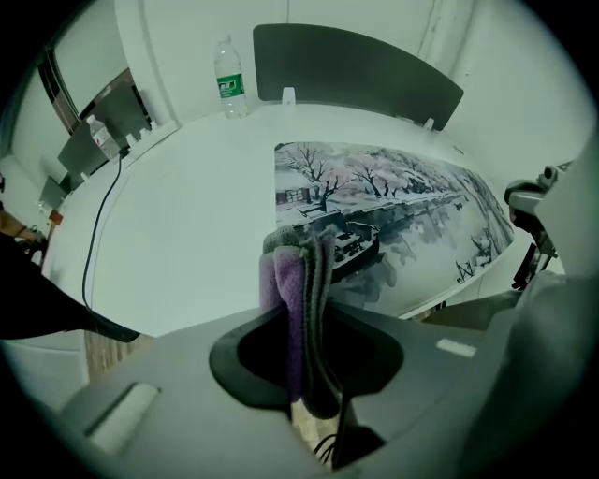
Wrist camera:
How much is the distance from point (216, 145) to point (382, 166)? In inches, please. Number only.
12.9
Identify whichever of point (225, 194) and point (216, 145) lies farther from the camera.
point (216, 145)
Is it the case that point (280, 188) lies farther from the camera than point (364, 156)?
no
I want to know how far point (184, 222) is from the camera. In inches, please. Number only.
6.1
Which is closer: point (365, 308), point (382, 166)?
point (365, 308)
Please estimate how far point (280, 188) lies from point (225, 194). In inches, please. Number only.
3.0
